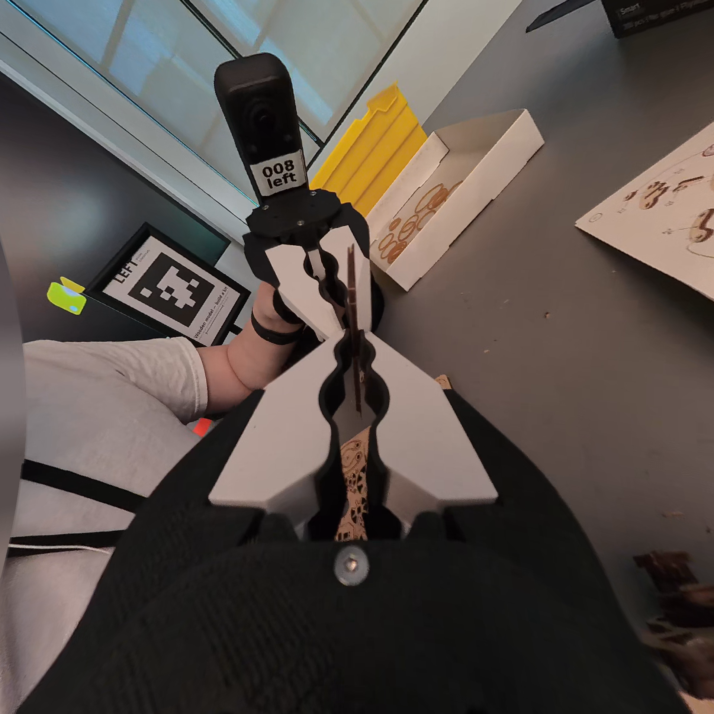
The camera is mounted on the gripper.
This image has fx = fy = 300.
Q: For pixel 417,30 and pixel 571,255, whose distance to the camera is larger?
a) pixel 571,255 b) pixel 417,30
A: b
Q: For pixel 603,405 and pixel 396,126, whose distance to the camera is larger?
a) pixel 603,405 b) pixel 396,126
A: b
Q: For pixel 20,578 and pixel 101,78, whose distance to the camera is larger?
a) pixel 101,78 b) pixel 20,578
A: a
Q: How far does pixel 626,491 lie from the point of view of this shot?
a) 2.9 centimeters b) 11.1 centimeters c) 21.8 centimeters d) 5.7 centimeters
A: b
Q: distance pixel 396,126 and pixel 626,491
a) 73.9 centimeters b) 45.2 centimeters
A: b
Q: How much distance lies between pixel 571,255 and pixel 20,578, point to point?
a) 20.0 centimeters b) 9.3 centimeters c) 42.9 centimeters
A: c
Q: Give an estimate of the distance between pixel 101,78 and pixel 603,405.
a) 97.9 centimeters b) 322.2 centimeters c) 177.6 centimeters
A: b
